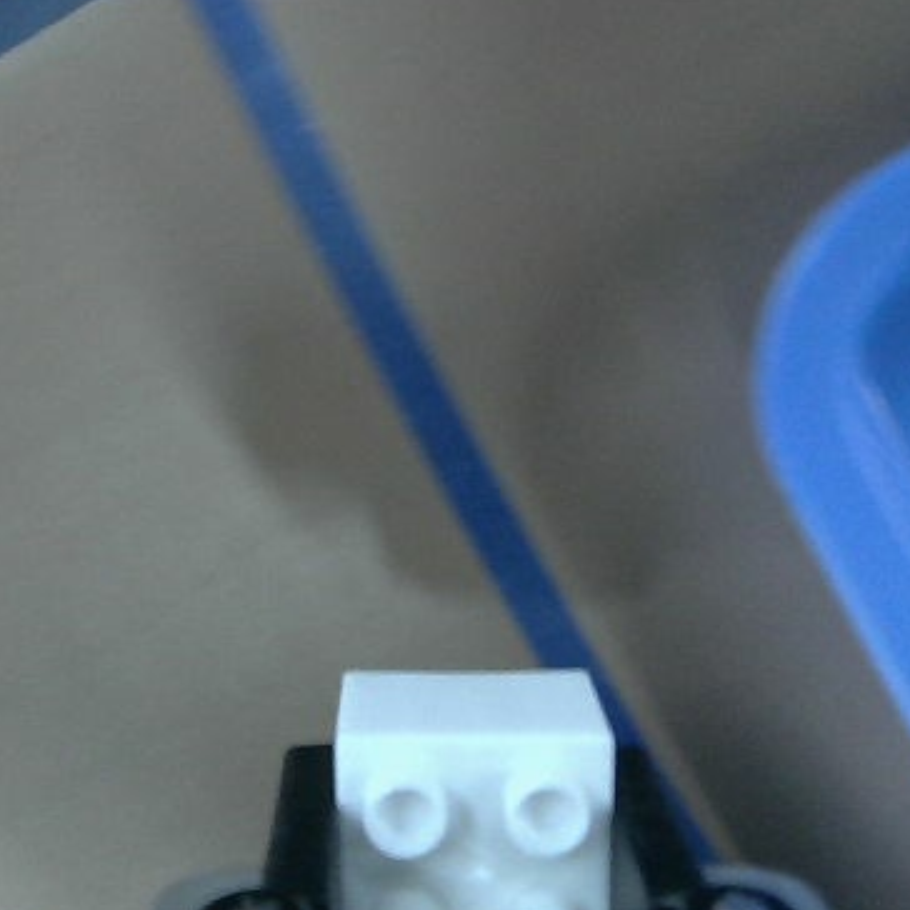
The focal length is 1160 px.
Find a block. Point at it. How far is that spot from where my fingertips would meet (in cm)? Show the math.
Where the fingertips would meet: at (476, 804), depth ~ 16.0 cm
Block: at (471, 773), depth ~ 13.5 cm
Forward = object depth - fingertip depth = 13.5 - 16.0 = -2.5 cm
Right of the fingertips ~ -0.2 cm
Down from the fingertips ~ -1.3 cm
Straight-line distance = sqrt(forward**2 + right**2 + down**2) = sqrt((-2.5)**2 + (-0.2)**2 + (-1.3)**2) = 2.8 cm
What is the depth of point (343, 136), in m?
0.197
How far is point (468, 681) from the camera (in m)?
0.153
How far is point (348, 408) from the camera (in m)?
0.203
